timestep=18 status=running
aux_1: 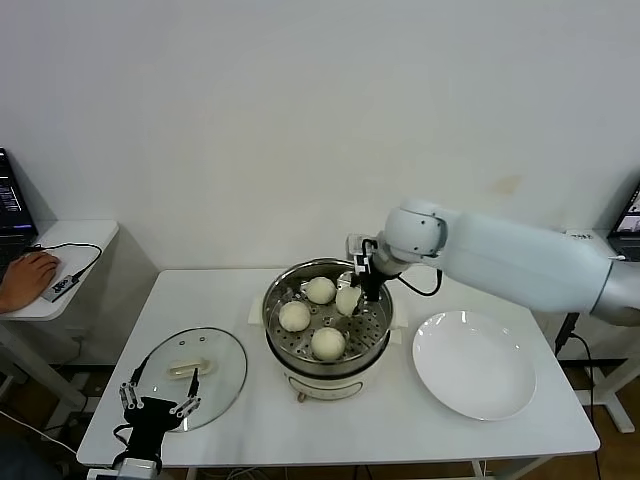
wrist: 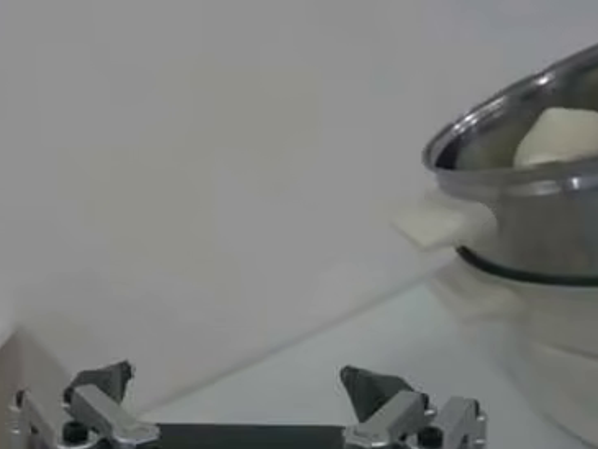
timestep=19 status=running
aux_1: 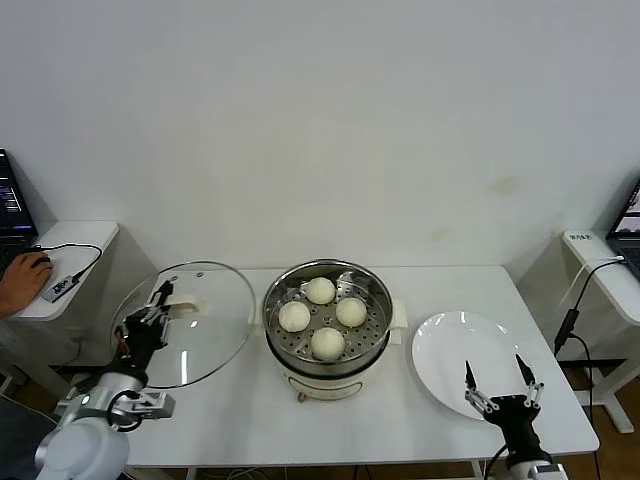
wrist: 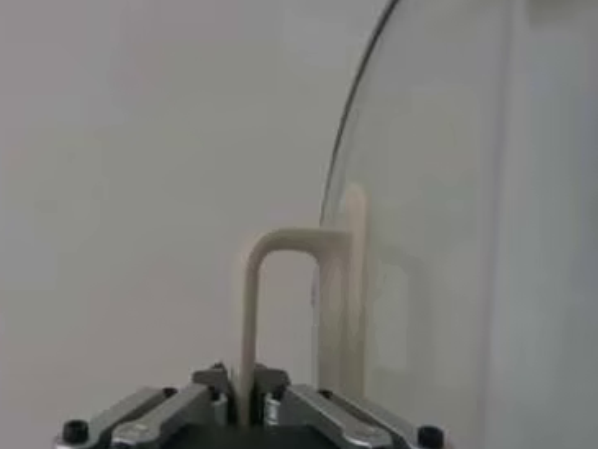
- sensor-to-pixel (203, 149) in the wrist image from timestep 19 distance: 58.2 centimeters
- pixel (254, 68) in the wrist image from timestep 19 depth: 58.7 centimeters
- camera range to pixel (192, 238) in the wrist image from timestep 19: 58.3 centimeters
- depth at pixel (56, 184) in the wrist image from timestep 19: 56.5 centimeters
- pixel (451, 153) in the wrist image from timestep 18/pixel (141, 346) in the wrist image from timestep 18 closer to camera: pixel (451, 153) in the wrist image from timestep 18
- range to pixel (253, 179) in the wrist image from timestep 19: 59.0 centimeters
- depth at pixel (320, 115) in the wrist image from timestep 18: 67.8 centimeters
